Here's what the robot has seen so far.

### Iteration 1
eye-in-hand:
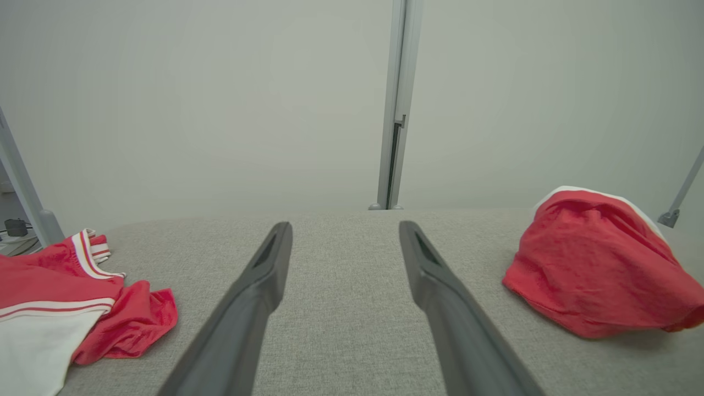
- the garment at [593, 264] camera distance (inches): 9

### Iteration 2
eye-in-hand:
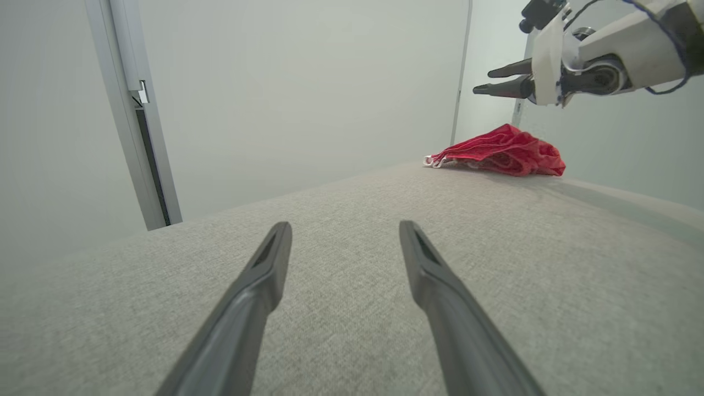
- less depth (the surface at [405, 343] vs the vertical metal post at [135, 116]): surface at [405, 343]
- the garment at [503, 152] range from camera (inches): 16
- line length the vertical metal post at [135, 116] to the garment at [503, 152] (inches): 23

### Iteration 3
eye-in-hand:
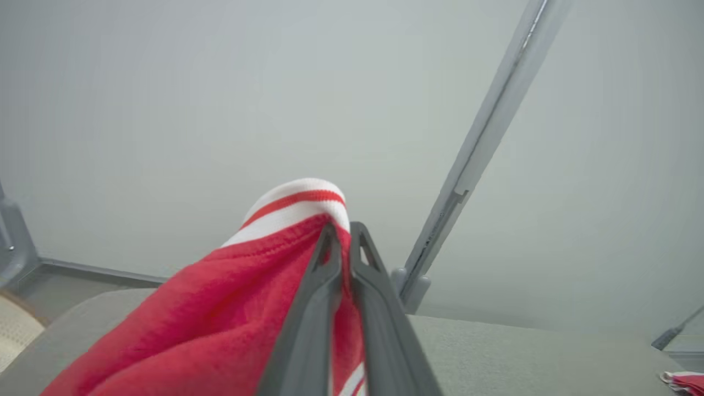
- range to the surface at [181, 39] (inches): 17
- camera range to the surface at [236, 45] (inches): 17
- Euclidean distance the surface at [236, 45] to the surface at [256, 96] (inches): 3
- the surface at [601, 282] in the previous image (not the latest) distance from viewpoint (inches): 6

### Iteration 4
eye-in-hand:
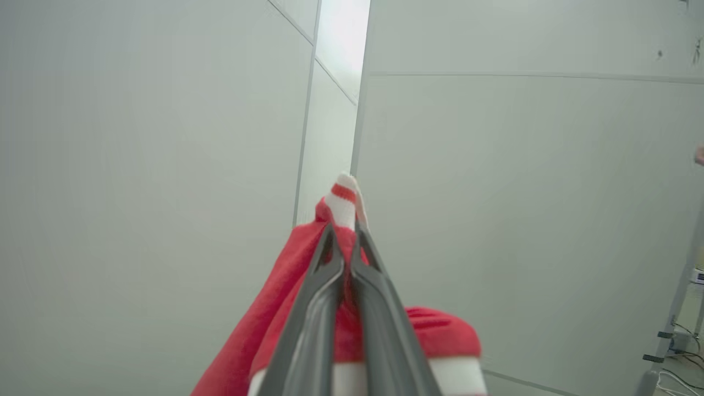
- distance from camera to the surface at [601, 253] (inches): 25
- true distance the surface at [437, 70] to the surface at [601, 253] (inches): 26
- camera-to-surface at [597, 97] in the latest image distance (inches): 25
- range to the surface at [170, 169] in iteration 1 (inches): 28
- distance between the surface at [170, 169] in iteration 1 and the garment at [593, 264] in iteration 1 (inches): 34
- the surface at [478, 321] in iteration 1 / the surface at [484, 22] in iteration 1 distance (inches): 31
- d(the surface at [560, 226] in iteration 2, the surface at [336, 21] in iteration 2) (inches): 24
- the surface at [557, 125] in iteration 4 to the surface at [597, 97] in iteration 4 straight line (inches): 4
